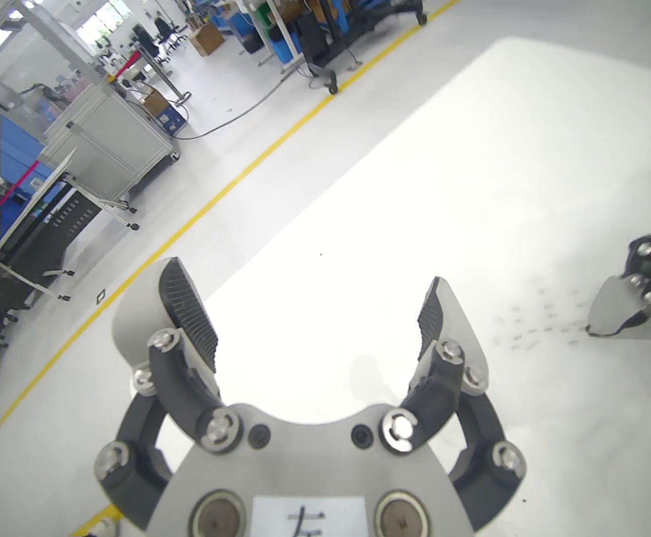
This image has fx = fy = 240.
From where this photo was taken, how far away is the point at <464, 64>? approximately 1.38 m
What's the depth to the table seen at <508, 178>? approximately 0.31 m
At what distance from the camera does the point at <279, 206> appear? approximately 1.53 m
Is the point at <268, 162> nearer the camera than the point at <390, 344>, or is it the reverse? the point at <390, 344>
What depth does the camera see the point at <479, 29> at? approximately 1.47 m
Of the point at <468, 298> and the point at <191, 37>, which is a longer way from the camera? the point at <191, 37>
